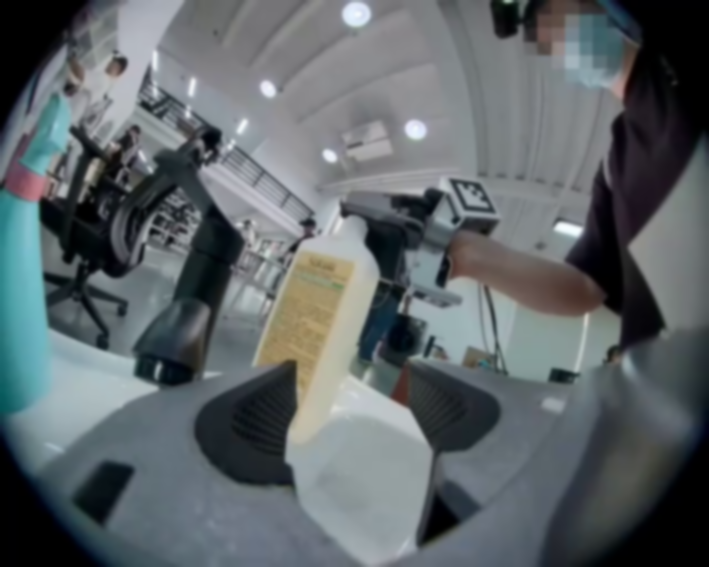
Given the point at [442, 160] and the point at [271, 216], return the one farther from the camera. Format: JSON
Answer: {"value": "point at [271, 216]"}
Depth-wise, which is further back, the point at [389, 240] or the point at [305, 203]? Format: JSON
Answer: {"value": "point at [305, 203]"}
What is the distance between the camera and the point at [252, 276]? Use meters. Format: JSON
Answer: {"value_m": 1.65}
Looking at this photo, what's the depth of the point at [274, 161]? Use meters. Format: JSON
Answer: {"value_m": 5.03}
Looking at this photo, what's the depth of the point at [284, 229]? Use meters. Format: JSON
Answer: {"value_m": 6.13}
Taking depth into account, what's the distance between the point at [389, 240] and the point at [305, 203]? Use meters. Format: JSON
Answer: {"value_m": 7.25}
